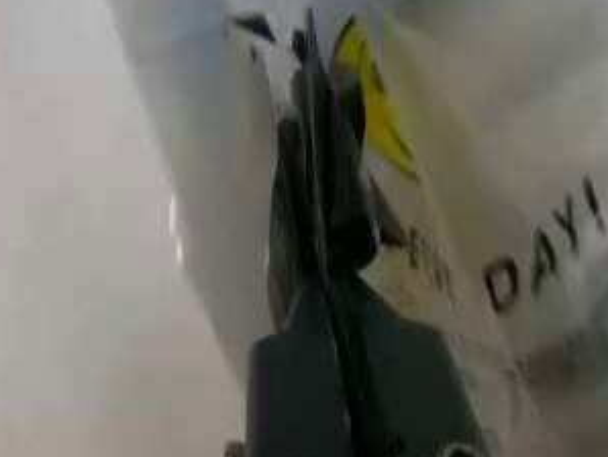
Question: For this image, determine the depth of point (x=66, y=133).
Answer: 50.9 cm

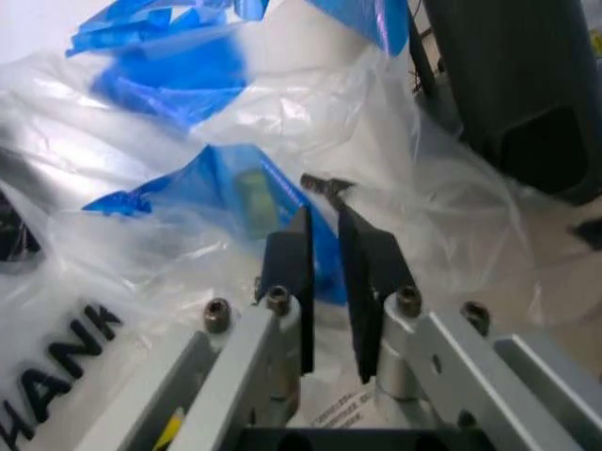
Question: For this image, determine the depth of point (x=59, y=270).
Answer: 23.9 cm

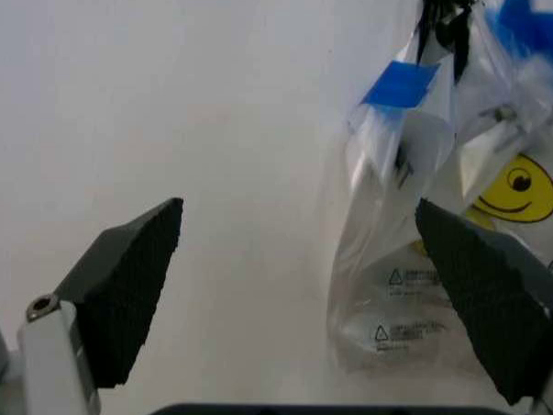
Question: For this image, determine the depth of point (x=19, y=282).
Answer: 40.1 cm

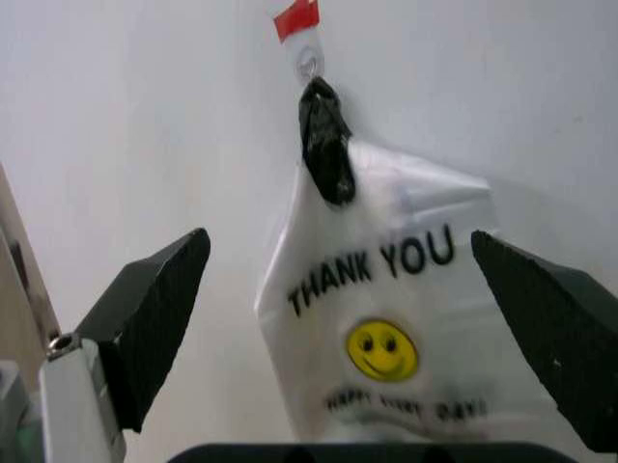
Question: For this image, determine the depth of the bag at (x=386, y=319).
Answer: 36.9 cm

